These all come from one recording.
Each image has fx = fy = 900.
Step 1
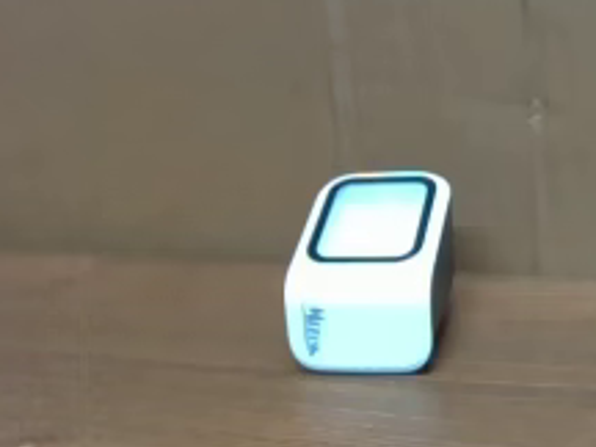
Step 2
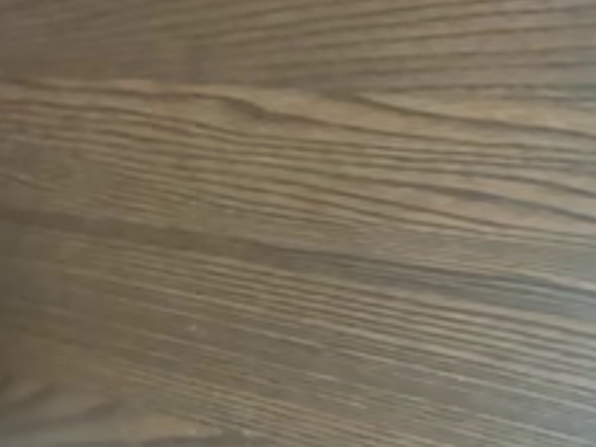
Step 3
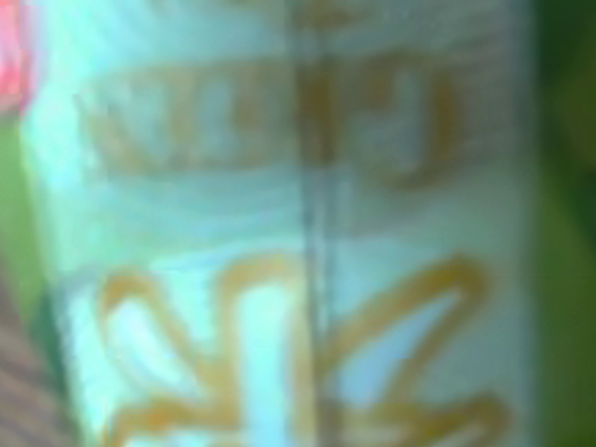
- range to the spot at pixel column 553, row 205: 5.2 cm
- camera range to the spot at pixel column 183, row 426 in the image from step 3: 6.0 cm
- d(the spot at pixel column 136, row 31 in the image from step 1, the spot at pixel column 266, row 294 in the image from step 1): 23.0 cm
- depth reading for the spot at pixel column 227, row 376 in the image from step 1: 56.2 cm
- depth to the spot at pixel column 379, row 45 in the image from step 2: 41.2 cm
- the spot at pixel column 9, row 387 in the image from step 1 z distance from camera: 59.8 cm
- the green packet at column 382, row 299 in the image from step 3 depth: 5.3 cm
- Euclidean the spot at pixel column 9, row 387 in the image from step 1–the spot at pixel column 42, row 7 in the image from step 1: 32.9 cm
